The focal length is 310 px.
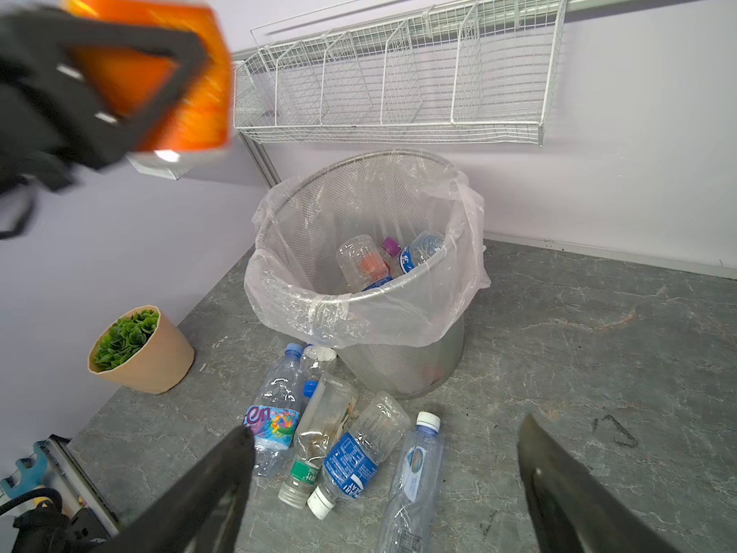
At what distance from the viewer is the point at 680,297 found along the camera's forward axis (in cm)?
46.9

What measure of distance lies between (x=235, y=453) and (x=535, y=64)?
559 millimetres

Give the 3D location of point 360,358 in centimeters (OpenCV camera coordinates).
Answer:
(-0.9, 10.3, 42.3)

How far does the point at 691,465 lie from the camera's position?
1.152 ft

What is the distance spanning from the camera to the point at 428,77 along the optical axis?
0.52 metres

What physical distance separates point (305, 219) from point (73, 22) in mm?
314

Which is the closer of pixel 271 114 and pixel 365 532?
pixel 365 532

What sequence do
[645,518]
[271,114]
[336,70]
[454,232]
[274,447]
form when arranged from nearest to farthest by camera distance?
[454,232] → [645,518] → [274,447] → [336,70] → [271,114]

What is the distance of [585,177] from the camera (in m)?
0.51

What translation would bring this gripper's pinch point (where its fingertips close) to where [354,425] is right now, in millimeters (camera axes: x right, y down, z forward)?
(-22, 153, 360)

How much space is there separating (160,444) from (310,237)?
0.46m

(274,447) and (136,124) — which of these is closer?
(136,124)

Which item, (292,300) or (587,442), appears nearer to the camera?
(292,300)

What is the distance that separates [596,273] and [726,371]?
0.20m

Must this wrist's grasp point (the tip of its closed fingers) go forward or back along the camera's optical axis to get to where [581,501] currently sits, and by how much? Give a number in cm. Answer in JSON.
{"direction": "back", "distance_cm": 3.1}

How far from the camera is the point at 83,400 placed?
0.70 meters

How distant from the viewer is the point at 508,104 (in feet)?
1.61

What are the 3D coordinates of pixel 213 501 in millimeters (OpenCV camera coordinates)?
(-37, 50, 78)

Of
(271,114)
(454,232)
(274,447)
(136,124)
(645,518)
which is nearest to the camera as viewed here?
(136,124)

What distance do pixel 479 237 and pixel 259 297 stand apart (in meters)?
0.24

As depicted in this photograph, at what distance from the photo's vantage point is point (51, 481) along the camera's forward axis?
60.7 centimetres

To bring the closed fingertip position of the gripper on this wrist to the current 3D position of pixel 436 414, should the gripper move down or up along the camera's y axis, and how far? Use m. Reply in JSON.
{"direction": "down", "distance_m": 0.149}

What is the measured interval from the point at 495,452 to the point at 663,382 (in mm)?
249

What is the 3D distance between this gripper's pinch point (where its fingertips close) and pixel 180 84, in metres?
0.21

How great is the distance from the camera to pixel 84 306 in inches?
26.24

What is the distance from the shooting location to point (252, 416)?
1.694ft

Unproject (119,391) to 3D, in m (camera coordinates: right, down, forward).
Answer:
(-0.529, 0.228, 0.703)
